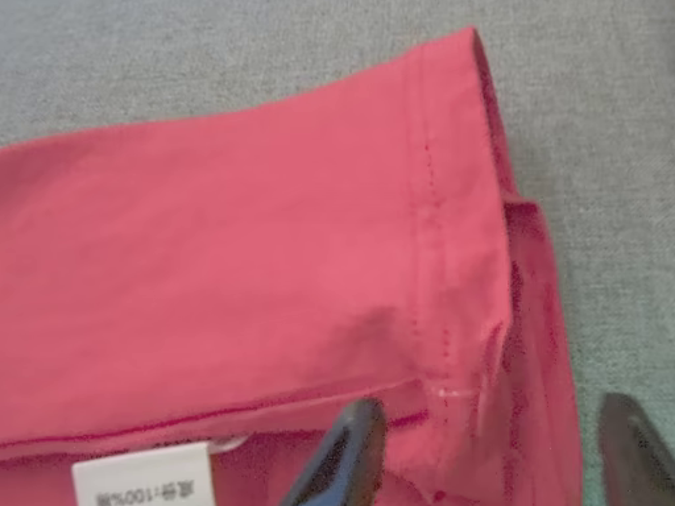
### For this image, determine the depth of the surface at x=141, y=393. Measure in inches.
5.0 in

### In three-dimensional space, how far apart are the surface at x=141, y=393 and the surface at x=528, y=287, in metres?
0.076 m

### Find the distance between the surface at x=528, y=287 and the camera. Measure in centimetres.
12.8 cm

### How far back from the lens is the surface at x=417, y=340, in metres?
0.108 m

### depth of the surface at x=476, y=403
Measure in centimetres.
10.1 cm

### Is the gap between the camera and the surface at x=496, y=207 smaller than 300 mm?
yep

